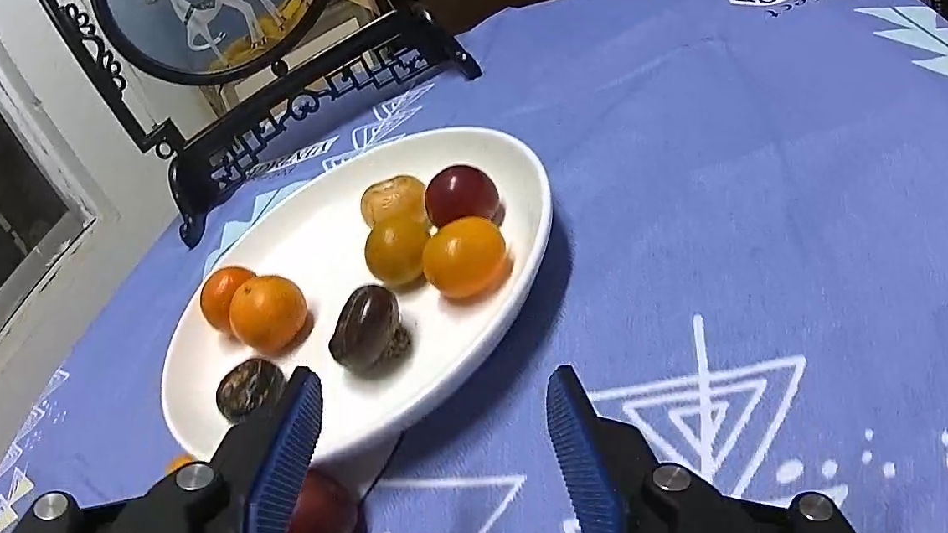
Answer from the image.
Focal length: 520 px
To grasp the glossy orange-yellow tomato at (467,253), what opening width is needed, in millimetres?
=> 41 mm.
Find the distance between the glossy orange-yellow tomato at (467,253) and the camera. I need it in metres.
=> 0.237 m.
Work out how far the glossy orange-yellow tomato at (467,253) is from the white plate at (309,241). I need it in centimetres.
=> 17.8 cm.
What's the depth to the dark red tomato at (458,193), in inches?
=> 10.8 in.
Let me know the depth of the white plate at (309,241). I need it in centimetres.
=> 37.8 cm.
